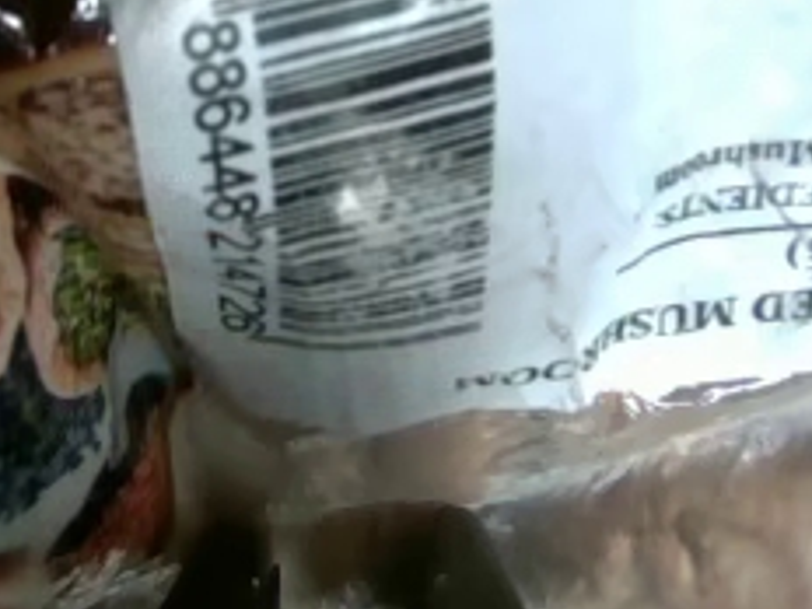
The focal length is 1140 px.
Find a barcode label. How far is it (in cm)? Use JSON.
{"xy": [372, 33], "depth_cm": 7.0}
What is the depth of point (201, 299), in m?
0.08
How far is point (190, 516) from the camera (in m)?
0.09
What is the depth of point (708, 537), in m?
0.10
